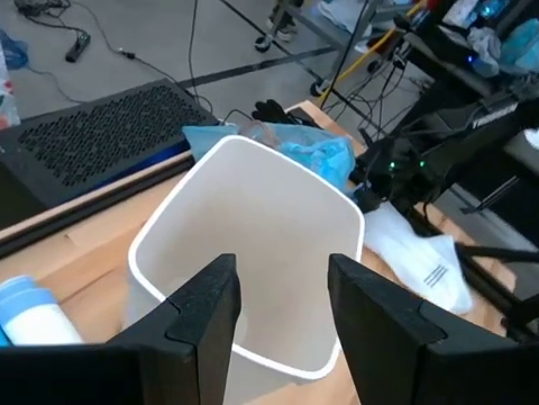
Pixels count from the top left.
sideways alignment to the bin at x=250, y=207 = left: 1.3 cm
the bin at x=250, y=207 forward offset from the fingertips along the gripper's pointing direction = 31.9 cm
